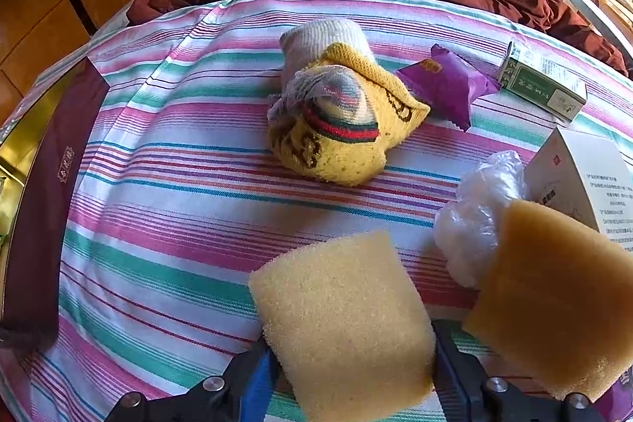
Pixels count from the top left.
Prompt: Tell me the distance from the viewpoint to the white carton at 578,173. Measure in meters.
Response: 0.102

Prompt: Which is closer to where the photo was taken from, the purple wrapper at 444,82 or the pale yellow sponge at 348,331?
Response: pale yellow sponge

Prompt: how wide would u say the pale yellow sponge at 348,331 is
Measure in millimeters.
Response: 58

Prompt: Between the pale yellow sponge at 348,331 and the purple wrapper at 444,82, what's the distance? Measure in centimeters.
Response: 15.0

